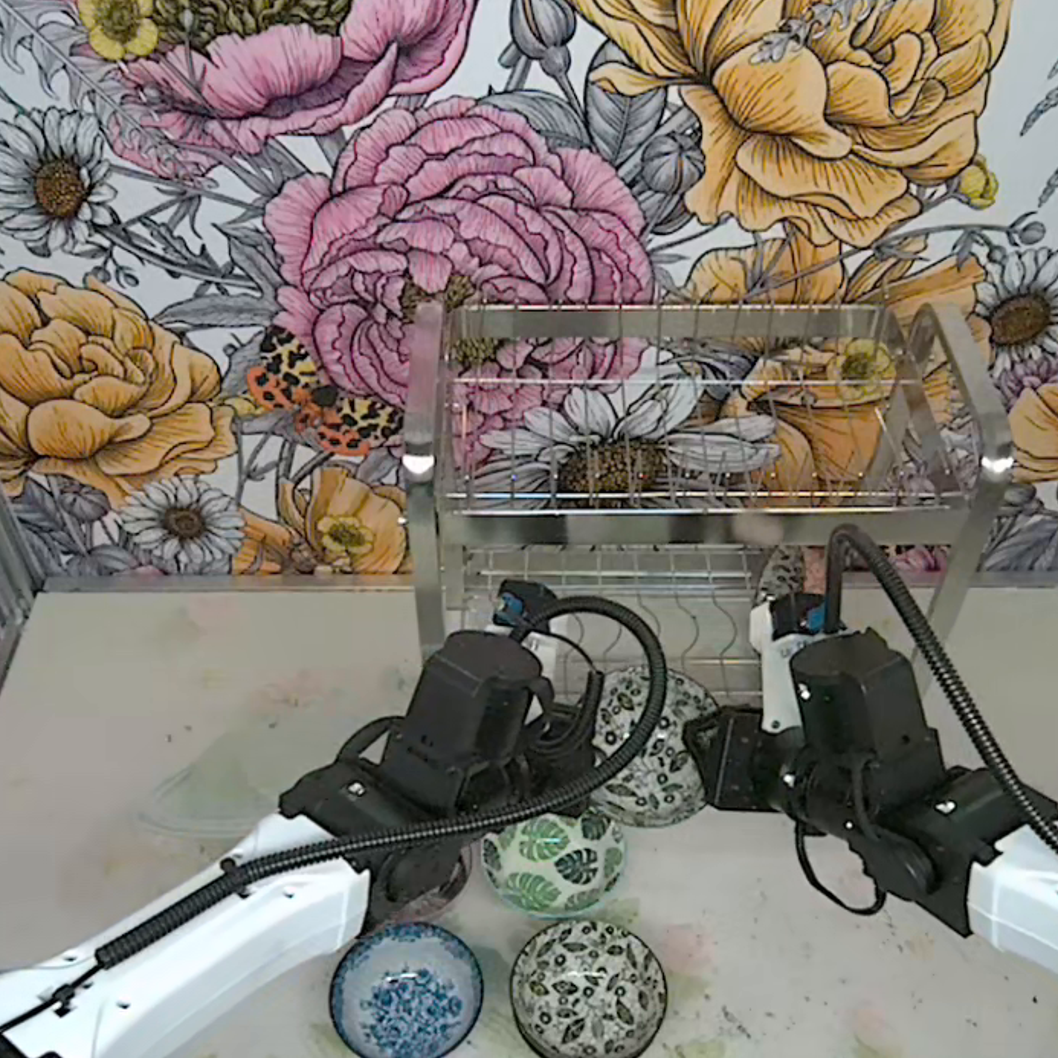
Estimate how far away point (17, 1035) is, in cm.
45.1
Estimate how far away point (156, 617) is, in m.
1.21
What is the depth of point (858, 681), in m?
0.63
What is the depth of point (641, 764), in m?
0.86
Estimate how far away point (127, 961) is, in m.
0.49
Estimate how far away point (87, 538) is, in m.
1.22
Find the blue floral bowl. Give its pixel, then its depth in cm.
(399, 994), 92.3 cm
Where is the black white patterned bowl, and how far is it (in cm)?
(587, 994), 90.4 cm
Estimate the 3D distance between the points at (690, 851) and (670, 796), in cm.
19.7
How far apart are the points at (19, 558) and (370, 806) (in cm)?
76.7
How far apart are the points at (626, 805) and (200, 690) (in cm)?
49.7
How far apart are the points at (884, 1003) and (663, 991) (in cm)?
20.6
